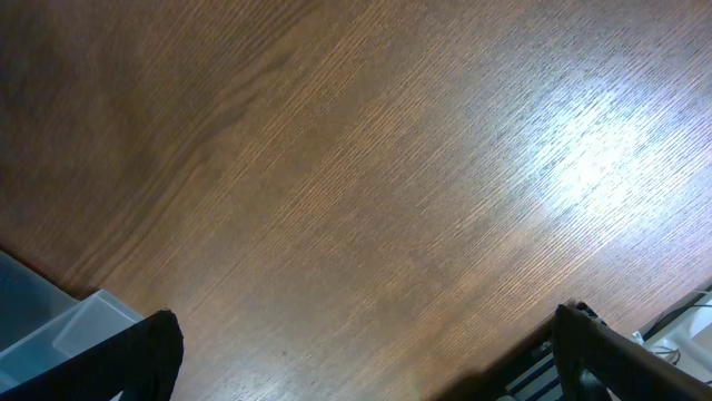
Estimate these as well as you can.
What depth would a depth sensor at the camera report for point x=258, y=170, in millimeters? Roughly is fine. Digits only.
283

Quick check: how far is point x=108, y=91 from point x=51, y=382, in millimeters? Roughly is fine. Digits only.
267

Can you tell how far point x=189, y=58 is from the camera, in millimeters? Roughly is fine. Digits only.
258

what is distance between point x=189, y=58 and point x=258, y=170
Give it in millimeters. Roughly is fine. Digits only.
93

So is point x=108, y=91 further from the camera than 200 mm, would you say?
yes

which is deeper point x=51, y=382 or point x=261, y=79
point x=261, y=79

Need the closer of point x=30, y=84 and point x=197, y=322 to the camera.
point x=30, y=84

